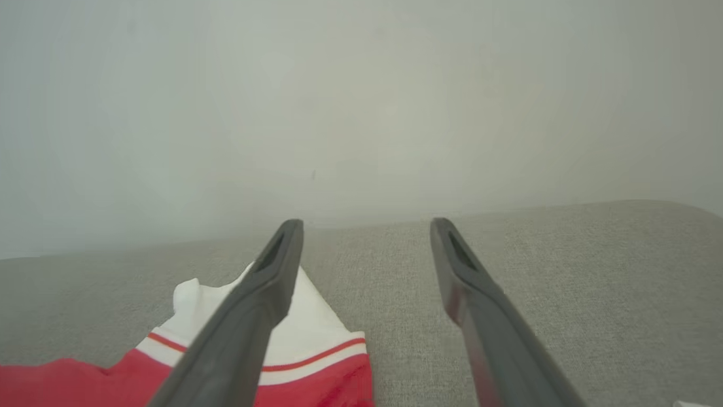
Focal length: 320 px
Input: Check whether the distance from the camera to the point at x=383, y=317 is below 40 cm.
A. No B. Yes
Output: B. Yes
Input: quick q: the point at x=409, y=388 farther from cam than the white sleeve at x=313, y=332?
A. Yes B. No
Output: B. No
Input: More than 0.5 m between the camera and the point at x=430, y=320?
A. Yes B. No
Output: B. No
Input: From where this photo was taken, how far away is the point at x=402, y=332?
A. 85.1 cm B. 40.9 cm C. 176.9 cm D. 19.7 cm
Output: D. 19.7 cm
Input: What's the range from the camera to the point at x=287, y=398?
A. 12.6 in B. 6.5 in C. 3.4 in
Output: B. 6.5 in
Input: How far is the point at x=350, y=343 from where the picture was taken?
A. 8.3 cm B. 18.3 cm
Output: B. 18.3 cm
